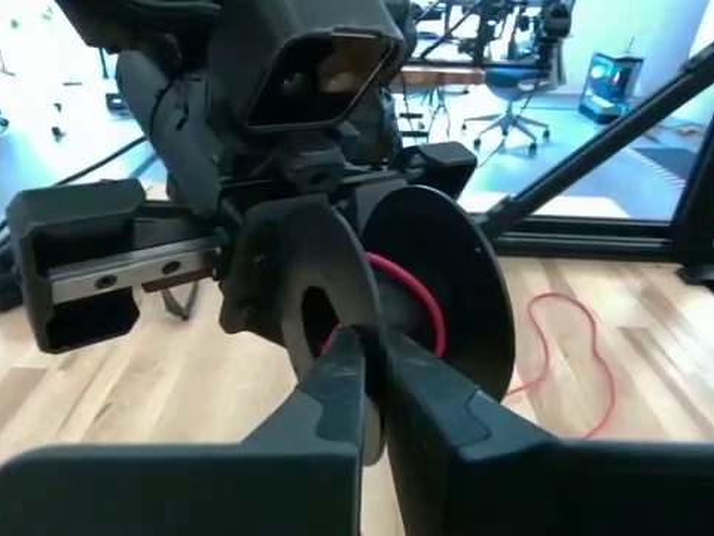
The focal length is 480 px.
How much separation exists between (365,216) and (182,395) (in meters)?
0.259

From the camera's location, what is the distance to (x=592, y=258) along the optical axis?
0.558 metres

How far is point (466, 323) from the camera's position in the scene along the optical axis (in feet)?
0.454

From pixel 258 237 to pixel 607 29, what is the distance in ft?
16.117

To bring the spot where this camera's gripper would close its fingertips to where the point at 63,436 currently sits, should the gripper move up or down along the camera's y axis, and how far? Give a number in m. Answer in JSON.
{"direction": "down", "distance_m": 0.095}

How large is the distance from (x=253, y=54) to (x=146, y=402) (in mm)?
289

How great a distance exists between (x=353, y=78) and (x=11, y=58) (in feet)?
17.791

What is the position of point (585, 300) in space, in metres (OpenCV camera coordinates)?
(0.226, 0.032, 0.486)

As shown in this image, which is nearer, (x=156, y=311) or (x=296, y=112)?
(x=296, y=112)

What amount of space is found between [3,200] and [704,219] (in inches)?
132.14

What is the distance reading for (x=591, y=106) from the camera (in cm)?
429.4

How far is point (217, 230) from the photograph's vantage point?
6.21 inches

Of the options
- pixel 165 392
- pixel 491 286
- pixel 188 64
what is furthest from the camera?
pixel 165 392

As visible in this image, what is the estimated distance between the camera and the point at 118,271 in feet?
0.456

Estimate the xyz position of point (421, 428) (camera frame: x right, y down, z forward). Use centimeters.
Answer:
(0.9, 2.3, 7.1)

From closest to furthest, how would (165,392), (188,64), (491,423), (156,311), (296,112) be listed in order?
(491,423)
(296,112)
(188,64)
(165,392)
(156,311)

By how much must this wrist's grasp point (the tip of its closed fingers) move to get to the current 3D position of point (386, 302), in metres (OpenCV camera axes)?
(0.003, -0.010, 0.026)

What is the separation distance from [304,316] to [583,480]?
0.112m

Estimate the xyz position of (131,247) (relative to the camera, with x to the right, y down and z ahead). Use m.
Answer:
(-0.069, -0.006, 0.144)

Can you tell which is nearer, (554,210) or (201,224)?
(201,224)

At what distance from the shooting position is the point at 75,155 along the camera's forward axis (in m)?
3.523

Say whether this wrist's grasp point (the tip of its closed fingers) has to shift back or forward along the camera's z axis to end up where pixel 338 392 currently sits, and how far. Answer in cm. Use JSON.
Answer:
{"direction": "back", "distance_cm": 3.6}

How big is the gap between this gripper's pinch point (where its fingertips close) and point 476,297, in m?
0.041

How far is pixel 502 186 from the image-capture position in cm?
295.7

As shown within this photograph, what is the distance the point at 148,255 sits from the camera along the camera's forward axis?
0.146 meters

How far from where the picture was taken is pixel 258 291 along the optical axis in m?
0.160

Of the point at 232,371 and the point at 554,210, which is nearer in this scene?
the point at 232,371
